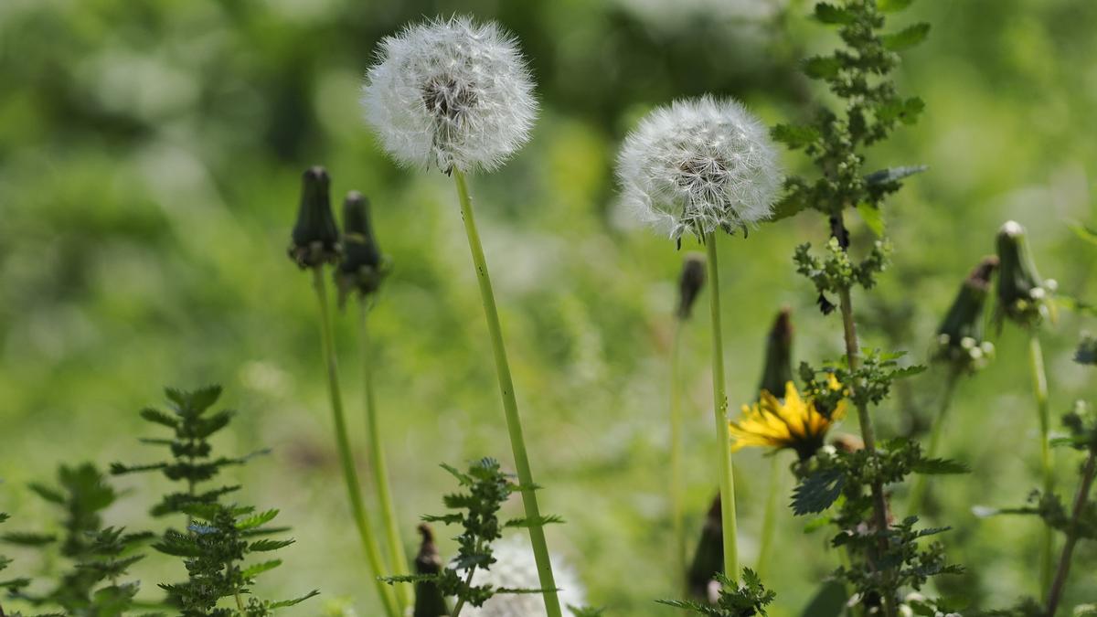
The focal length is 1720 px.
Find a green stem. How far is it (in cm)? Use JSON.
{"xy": [720, 426], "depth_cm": 44.6}
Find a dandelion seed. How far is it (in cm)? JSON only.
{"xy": [450, 96], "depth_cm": 45.3}
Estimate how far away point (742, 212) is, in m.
0.443
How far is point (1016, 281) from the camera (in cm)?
51.7
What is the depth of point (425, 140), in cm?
45.0
